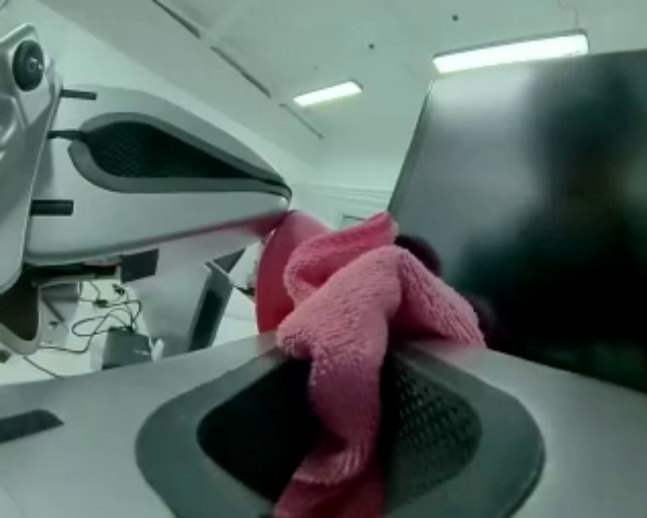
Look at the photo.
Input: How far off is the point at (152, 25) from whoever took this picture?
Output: 3.16 m
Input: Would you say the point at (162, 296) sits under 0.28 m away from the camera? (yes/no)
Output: No
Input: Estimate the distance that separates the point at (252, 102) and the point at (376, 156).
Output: 2.16 m
